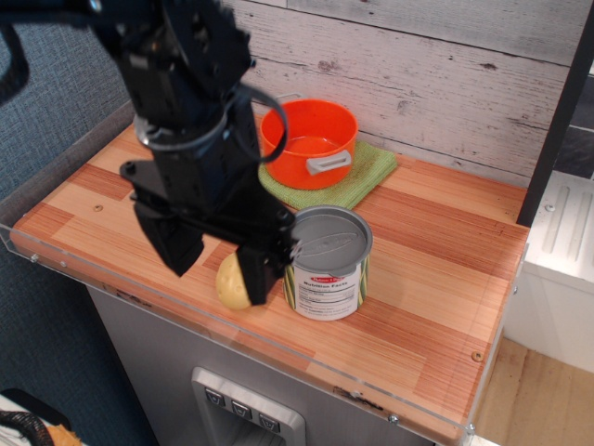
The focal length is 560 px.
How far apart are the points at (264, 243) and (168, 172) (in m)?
0.06
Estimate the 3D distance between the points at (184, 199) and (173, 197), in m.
0.007
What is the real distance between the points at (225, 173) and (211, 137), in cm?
3.0
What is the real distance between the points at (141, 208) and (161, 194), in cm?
2.3
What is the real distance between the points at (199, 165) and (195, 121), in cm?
2.1
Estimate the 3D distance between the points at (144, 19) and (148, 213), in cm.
12.5
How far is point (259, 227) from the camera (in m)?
0.27
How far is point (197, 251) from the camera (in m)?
0.33
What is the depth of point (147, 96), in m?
0.23
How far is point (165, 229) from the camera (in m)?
0.30
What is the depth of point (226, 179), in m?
0.27
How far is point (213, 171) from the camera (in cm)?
25.3
